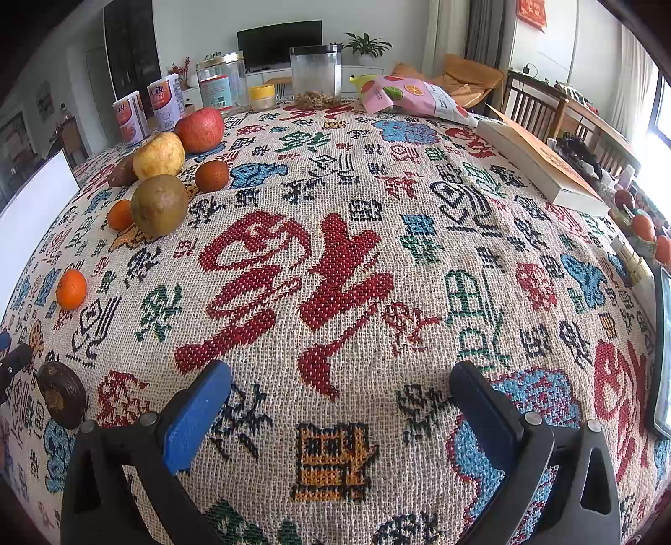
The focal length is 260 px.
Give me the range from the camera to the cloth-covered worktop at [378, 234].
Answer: 16.0 centimetres
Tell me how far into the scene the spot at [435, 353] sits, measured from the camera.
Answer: 11.3 centimetres
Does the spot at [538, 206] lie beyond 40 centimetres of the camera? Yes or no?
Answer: No
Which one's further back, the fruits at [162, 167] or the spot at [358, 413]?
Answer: The fruits at [162, 167]
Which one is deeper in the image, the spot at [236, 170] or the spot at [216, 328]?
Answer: The spot at [236, 170]
